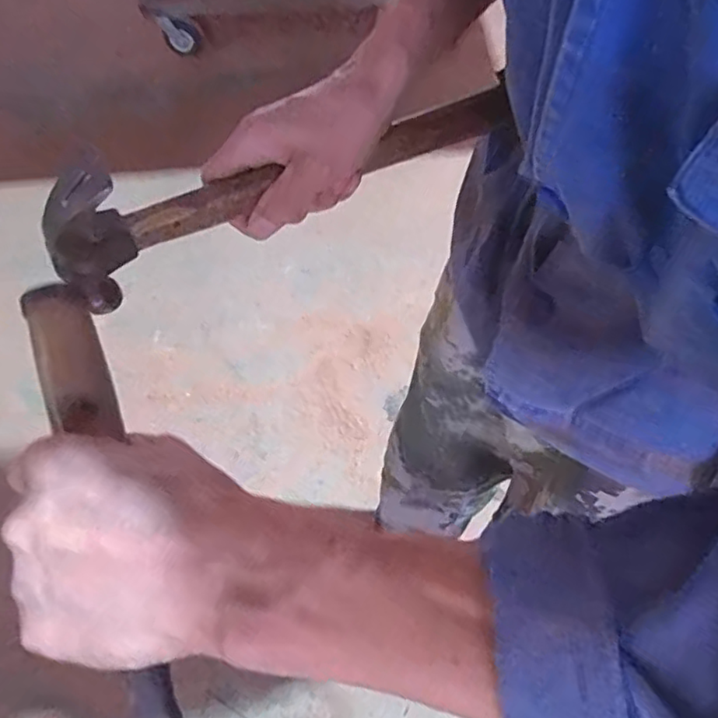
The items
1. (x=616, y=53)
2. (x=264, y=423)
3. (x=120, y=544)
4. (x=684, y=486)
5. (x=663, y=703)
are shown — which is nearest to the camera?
(x=663, y=703)

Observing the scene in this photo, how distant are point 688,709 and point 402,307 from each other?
1.35 metres

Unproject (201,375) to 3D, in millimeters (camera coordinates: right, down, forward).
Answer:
(-372, 36, 1470)

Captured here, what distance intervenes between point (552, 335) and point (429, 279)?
3.836ft

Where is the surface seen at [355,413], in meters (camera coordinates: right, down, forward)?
(-0.009, 0.116, 1.371)

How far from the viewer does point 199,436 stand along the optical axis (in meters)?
1.35

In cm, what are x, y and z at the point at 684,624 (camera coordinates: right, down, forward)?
(9.2, 7.5, 18.2)

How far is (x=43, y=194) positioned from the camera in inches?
77.55

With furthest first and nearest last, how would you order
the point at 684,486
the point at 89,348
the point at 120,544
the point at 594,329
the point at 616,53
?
the point at 684,486
the point at 594,329
the point at 89,348
the point at 120,544
the point at 616,53

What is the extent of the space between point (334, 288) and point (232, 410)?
409 mm

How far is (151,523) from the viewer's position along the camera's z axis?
0.762 feet

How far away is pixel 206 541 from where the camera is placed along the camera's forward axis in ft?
0.75

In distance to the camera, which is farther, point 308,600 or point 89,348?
point 89,348

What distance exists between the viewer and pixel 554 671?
0.18 metres

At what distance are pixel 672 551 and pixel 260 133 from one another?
0.979ft

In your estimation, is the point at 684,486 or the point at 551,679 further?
the point at 684,486

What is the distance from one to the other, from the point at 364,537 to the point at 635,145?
0.17 m

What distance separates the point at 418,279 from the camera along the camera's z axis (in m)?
1.52

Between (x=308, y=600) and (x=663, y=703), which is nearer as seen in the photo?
(x=663, y=703)

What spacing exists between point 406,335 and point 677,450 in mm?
1104

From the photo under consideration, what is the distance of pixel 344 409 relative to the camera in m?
1.38

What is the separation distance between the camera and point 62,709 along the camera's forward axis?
43.17 inches

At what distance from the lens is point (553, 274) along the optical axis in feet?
1.17
